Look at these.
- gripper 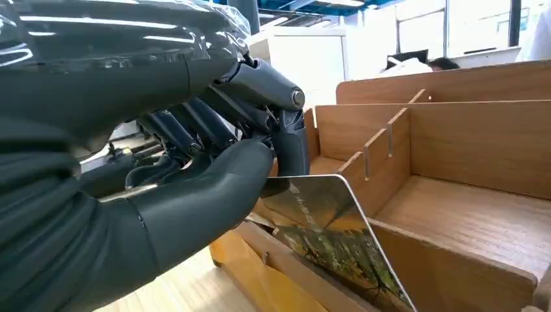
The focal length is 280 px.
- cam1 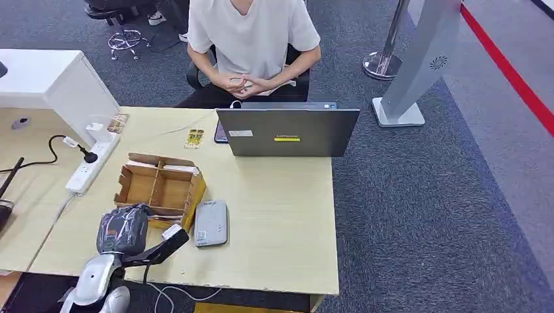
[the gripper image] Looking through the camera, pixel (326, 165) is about 25.1 centimetres away.
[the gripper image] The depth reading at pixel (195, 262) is 25.1 centimetres.
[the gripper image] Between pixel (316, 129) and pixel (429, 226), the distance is 13.7 centimetres.
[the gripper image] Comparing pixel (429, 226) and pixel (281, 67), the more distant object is pixel (281, 67).
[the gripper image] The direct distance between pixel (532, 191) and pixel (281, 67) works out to 43.3 centimetres.
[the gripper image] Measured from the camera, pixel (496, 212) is 14.3 centimetres away.
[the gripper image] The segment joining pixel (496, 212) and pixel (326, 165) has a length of 13.1 centimetres.
